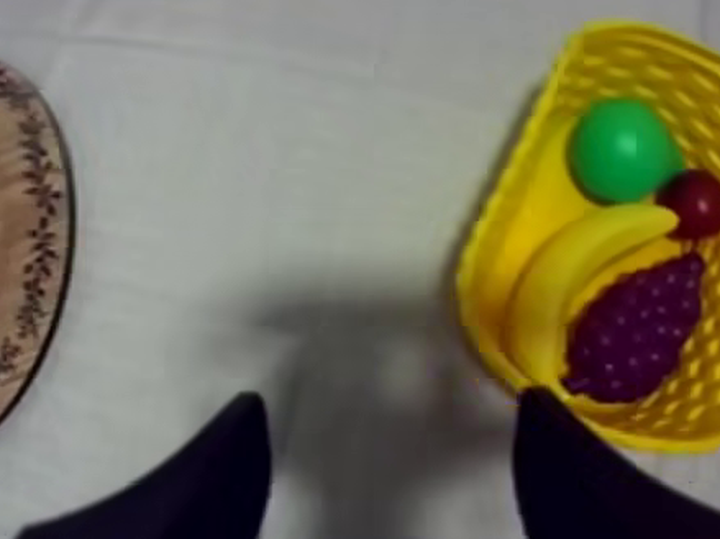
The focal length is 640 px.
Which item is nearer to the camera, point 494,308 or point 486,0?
point 494,308

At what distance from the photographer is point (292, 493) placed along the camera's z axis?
1.143ft

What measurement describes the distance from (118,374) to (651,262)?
0.337 meters

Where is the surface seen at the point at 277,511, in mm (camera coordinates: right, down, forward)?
(-49, 139, 346)

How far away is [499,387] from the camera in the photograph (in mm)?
364

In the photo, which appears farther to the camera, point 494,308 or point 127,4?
point 127,4

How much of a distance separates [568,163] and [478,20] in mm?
117

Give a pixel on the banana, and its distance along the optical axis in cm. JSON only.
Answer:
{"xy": [581, 271], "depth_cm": 35.1}

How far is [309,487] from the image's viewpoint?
349mm

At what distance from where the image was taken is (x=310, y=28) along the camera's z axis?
402mm

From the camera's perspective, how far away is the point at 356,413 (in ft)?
1.176

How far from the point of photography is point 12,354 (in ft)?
1.141

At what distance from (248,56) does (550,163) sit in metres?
0.207

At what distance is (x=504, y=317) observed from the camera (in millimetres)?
361

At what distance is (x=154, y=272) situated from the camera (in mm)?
370

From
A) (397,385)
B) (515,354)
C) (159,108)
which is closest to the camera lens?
(515,354)

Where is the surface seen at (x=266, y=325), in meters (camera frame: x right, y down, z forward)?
(-0.054, 0.032, 0.367)

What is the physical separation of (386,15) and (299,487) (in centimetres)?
30.5
